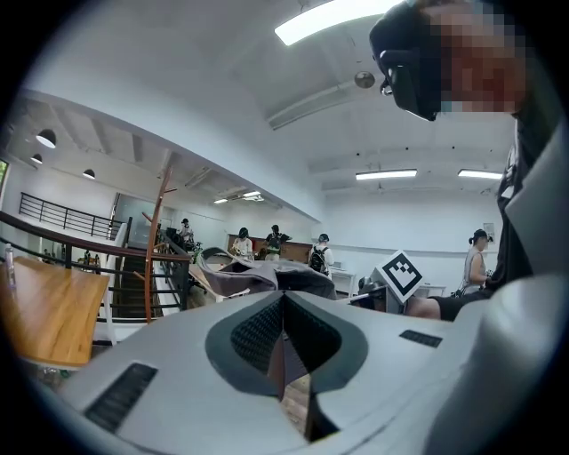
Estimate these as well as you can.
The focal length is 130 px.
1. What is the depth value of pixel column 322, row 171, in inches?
Somewhere near 131.1 in.
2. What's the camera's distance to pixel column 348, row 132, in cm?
Approximately 214.4 cm.
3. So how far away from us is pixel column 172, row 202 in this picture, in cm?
Around 533.2 cm.
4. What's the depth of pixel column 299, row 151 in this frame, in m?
Roughly 2.961 m.
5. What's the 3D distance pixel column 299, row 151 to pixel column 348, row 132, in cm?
About 121.5 cm.
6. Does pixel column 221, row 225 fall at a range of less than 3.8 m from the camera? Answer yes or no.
No.
